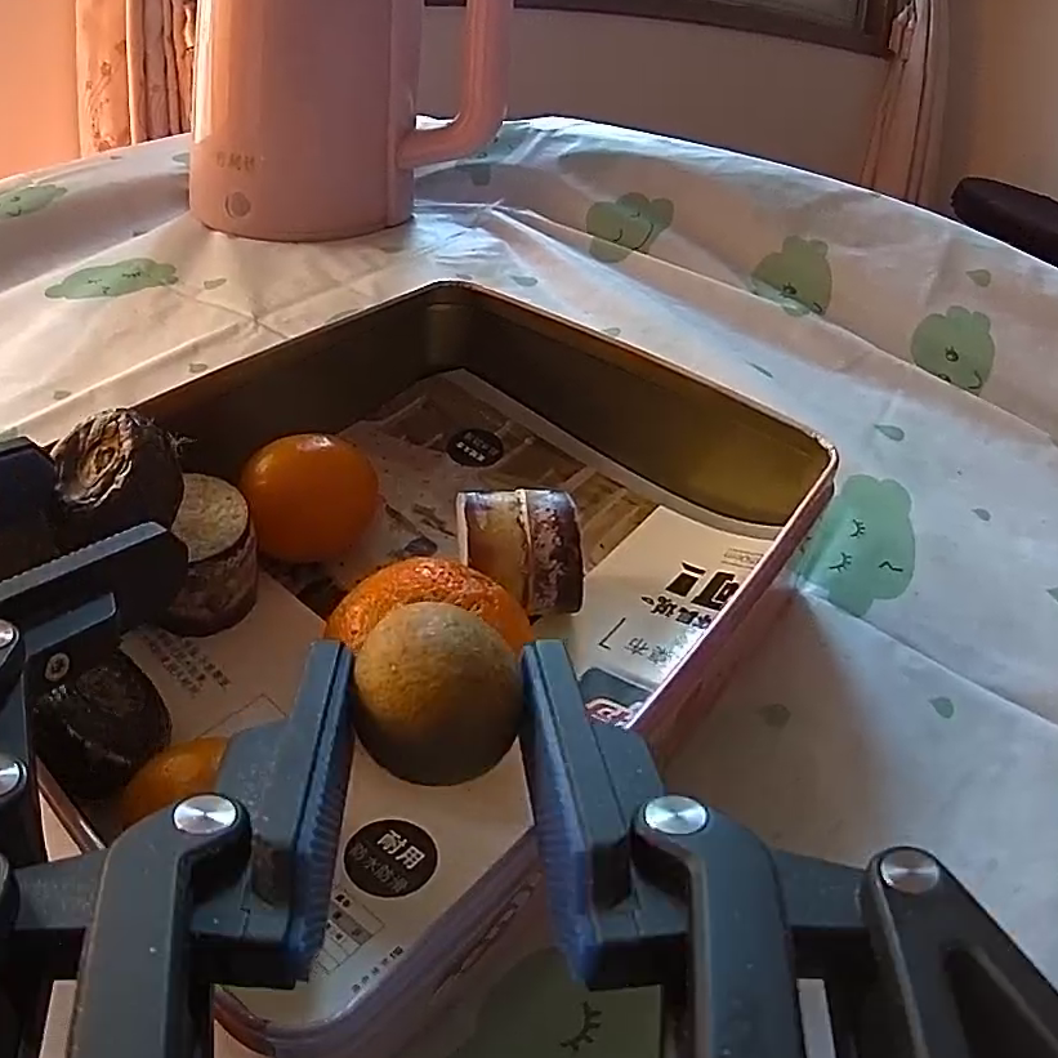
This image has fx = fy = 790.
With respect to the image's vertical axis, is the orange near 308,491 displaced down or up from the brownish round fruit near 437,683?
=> up
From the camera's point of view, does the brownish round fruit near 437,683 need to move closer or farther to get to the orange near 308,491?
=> farther
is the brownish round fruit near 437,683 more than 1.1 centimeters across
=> yep
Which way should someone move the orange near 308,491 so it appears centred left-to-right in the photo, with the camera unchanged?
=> right
